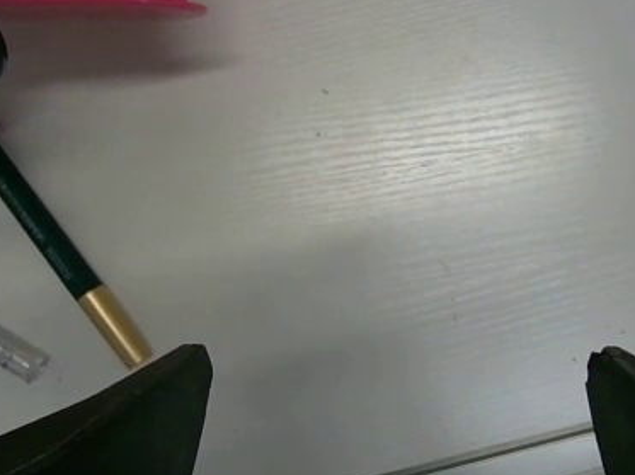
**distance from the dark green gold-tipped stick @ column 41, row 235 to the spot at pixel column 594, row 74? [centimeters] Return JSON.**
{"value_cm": 27.0}

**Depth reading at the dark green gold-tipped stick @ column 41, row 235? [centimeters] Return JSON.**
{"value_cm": 31.7}

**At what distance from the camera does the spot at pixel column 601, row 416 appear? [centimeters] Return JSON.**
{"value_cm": 13.1}

